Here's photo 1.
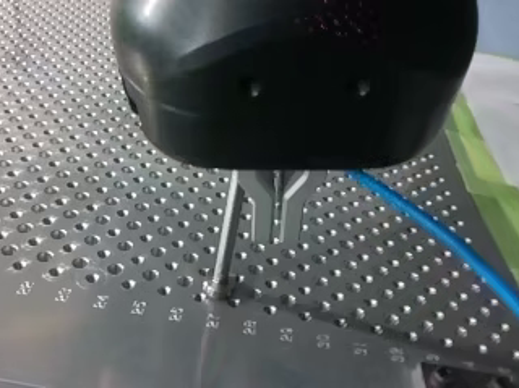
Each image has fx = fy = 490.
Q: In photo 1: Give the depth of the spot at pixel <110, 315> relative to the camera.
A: I'd estimate 24.9 centimeters.
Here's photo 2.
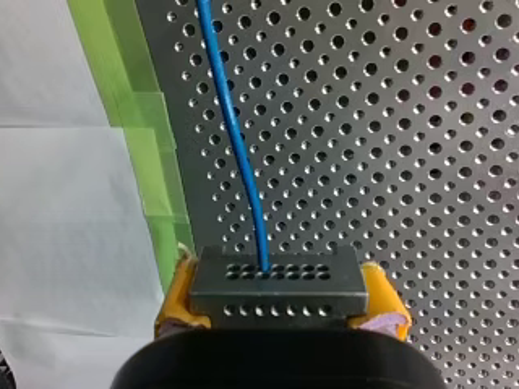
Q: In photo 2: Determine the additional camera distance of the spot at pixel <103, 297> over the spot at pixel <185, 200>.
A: Roughly 9.1 centimeters farther from the camera.
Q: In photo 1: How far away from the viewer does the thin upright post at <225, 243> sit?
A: Maybe 25.7 centimeters.
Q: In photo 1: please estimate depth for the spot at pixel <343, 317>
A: Somewhere near 28.0 centimeters.
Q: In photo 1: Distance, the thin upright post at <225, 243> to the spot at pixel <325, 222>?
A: It comes to 11.4 centimeters.
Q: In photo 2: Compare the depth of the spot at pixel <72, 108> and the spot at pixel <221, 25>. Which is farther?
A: The spot at pixel <72, 108> is more distant.
